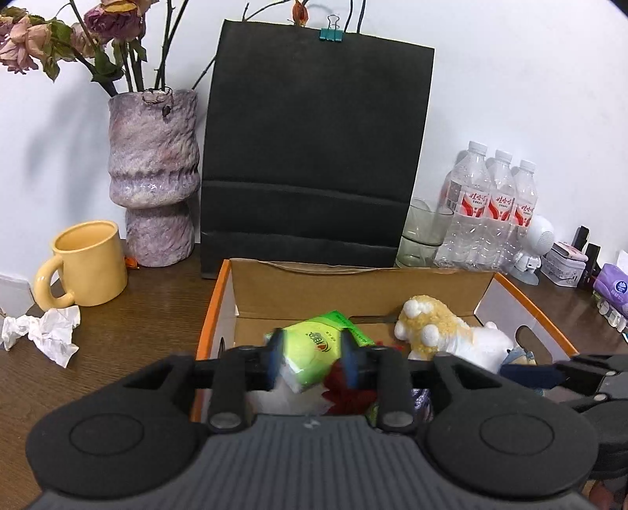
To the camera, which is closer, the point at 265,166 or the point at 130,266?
the point at 265,166

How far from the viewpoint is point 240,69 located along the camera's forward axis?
271 mm

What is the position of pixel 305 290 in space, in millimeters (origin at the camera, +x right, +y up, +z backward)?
(-8, -28, -306)

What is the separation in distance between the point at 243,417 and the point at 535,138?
0.647 metres

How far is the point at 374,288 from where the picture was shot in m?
0.315

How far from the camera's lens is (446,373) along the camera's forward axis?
0.080 m

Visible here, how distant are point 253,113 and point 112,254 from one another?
23.4 cm

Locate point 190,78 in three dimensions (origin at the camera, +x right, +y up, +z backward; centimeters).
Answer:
(-18.6, 28.2, -35.6)

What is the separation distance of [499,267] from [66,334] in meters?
0.706

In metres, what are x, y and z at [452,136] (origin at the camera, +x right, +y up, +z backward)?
(0.236, 0.215, -0.424)

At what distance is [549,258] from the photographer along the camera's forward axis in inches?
20.59

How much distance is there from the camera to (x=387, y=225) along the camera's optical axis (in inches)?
14.31

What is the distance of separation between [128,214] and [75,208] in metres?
0.226

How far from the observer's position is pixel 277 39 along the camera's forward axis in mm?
262

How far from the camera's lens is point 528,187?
422 mm

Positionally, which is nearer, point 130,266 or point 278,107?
point 278,107

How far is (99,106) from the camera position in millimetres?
354

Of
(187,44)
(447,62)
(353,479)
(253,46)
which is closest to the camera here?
(353,479)

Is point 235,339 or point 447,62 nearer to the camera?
point 235,339

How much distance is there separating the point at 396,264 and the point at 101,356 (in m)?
0.438

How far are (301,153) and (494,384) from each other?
0.307 metres

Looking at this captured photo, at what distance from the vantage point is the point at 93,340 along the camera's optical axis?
24.0 cm

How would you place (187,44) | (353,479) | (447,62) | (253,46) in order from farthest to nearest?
(447,62) → (187,44) → (253,46) → (353,479)
